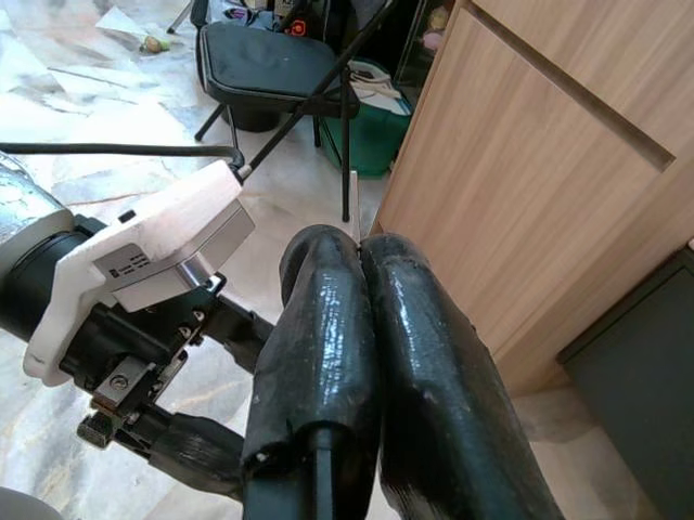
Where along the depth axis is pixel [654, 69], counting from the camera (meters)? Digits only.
0.523
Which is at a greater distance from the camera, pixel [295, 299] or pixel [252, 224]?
pixel [252, 224]
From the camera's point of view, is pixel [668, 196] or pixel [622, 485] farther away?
pixel [622, 485]
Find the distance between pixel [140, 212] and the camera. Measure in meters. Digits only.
0.131
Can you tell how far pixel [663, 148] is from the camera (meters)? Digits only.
0.524
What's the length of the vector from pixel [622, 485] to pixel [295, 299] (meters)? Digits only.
1.170
